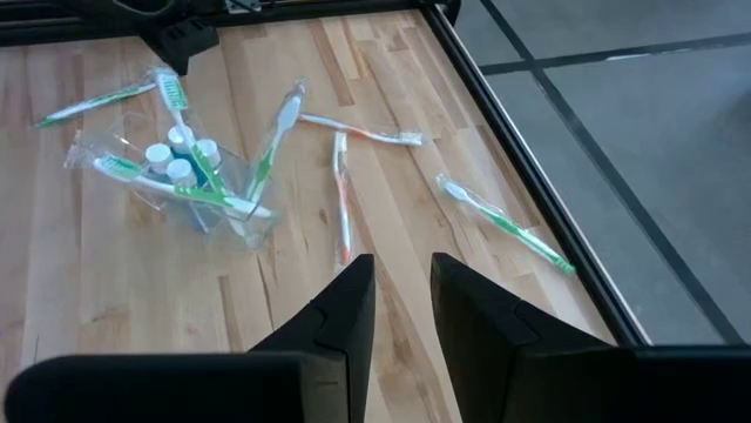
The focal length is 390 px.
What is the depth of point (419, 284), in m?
0.434
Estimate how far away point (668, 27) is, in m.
2.329
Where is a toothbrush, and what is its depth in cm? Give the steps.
Pixel: (450, 186)
Opposite edges: (437, 177), (574, 268)
Size in the image = √((574 − 437)² + (268 − 177)²) = 164 px
Real size ≈ 19.9 cm
Distance = focal length × real size / size in the image = 390 × 19.9 / 164 = 47.3 cm
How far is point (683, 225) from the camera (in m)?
1.609
